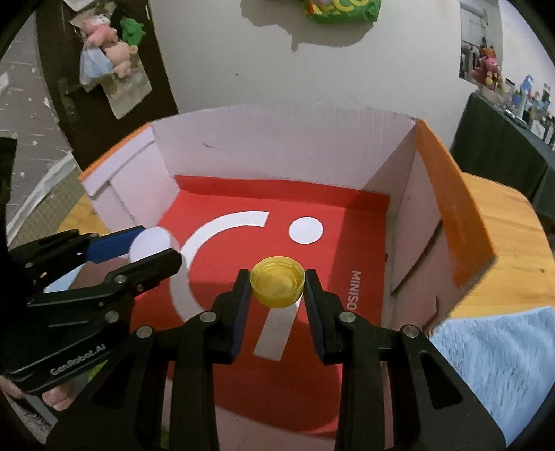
the spot at pixel <248, 274> depth value: 11.3 cm.
the spot at pixel <222, 311> distance from viewpoint: 8.3 cm.
the spot at pixel <416, 262> distance from lens: 11.7 cm.
farther one between the spot at pixel <299, 91> and the spot at pixel <337, 137>: The spot at pixel <299, 91>.
closer to camera (the spot at pixel <442, 266> vs the spot at pixel <205, 172>): The spot at pixel <442, 266>.
the spot at pixel <248, 274> distance from the spot at pixel <337, 137>: 12.9 cm.
the spot at pixel <205, 172> ↔ the spot at pixel <442, 266> distance: 24.3 cm.
